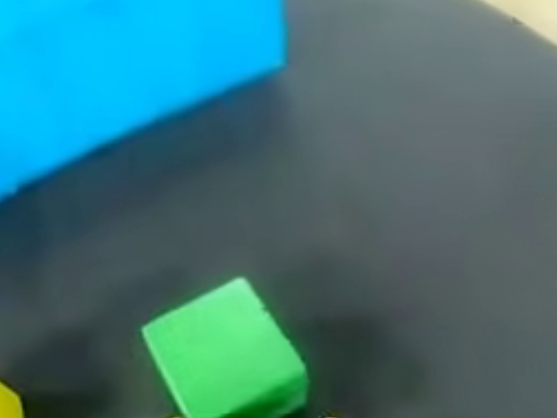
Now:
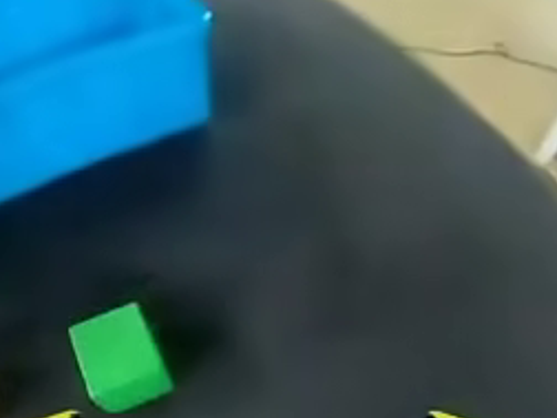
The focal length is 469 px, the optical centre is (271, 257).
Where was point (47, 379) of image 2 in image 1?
[115, 398]
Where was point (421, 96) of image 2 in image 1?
[501, 37]
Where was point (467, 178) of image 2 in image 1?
out of view
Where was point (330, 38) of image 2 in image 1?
out of view
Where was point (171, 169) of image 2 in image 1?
[243, 123]
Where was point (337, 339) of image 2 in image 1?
[501, 298]
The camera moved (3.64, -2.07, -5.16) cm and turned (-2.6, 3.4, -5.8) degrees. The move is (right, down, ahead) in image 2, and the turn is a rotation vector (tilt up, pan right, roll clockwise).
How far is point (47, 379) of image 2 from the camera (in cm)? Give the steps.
In image 1: (115, 398)
Lens distortion: too large to triangulate
Estimated depth ≈ 18.1 cm
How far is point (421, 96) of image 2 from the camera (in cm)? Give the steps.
In image 1: (501, 37)
Lens distortion: too large to triangulate
Estimated depth ≈ 28.2 cm
